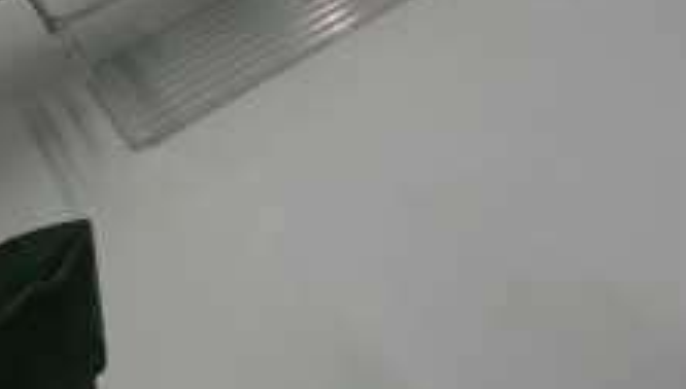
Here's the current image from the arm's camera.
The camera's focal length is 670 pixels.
Taking depth into account, point (647, 211) and point (400, 128) are 4.1 inches apart.
Looking at point (400, 251) and point (455, 112), what sits nearer the lens is point (400, 251).
Depth comparison of point (400, 128) and point (545, 347): the farther is point (400, 128).
Point (214, 353) sits 9.0 inches from the camera.
Point (616, 257) has a depth from the camera of 8.6 inches.
Looking through the camera, point (647, 211) is about 9.0 inches away.
